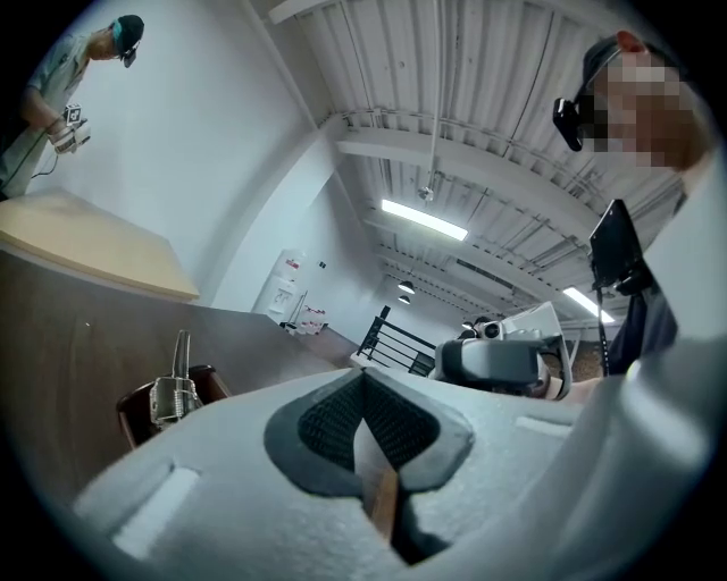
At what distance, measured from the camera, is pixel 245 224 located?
4.597 feet

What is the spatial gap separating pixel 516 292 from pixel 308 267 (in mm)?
4454

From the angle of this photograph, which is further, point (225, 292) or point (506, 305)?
point (506, 305)

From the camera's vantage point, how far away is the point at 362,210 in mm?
3426

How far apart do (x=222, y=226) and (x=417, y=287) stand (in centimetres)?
466.9

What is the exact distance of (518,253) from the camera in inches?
90.32

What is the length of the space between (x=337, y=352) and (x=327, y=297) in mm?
1235

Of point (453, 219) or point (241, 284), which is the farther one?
point (453, 219)

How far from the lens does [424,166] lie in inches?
59.92

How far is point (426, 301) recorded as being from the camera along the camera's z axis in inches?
186.43

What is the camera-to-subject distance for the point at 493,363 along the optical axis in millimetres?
83

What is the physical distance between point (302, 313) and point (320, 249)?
1221 millimetres

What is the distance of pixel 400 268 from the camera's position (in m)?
5.024

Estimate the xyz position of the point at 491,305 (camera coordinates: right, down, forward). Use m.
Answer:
(3.519, 0.552, 4.000)

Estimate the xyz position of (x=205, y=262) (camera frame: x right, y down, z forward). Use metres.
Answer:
(-1.478, -0.217, 1.293)

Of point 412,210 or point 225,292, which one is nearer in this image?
point 225,292

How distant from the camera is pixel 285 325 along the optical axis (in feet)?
8.298

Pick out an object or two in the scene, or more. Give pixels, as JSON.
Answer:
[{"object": "container", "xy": [138, 410]}]
